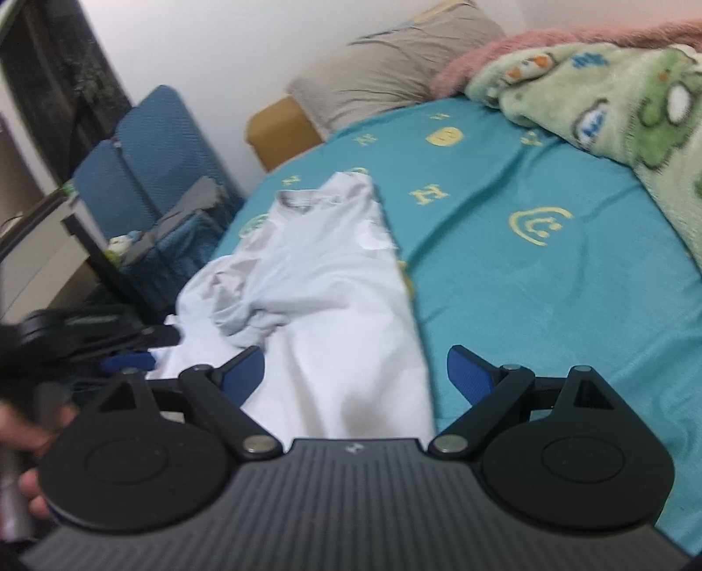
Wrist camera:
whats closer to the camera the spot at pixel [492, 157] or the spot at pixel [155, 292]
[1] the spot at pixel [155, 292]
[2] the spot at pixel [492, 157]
2

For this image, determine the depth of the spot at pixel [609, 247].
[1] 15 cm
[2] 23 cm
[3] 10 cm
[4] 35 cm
2

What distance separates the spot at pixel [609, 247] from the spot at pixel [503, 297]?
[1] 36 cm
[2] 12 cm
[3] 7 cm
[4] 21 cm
2

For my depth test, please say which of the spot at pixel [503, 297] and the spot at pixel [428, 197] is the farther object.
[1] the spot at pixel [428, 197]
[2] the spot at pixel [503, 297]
1

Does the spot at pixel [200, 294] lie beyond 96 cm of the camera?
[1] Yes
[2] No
2

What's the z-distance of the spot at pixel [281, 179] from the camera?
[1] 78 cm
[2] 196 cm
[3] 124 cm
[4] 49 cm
1

